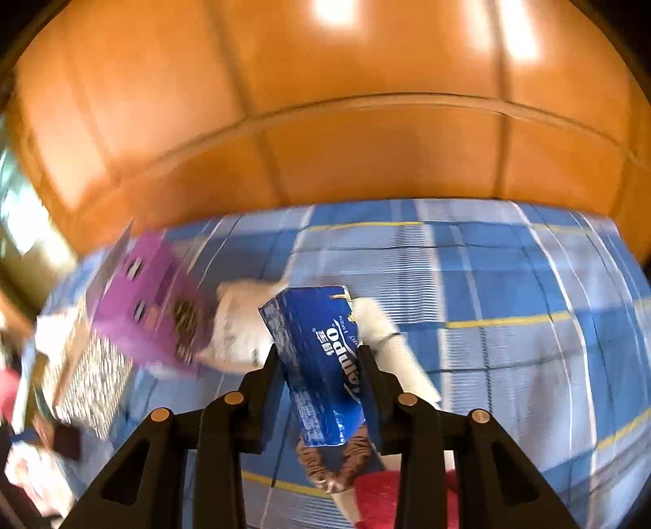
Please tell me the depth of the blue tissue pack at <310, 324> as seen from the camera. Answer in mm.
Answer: 110 mm.
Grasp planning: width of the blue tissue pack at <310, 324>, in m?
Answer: 0.035 m.
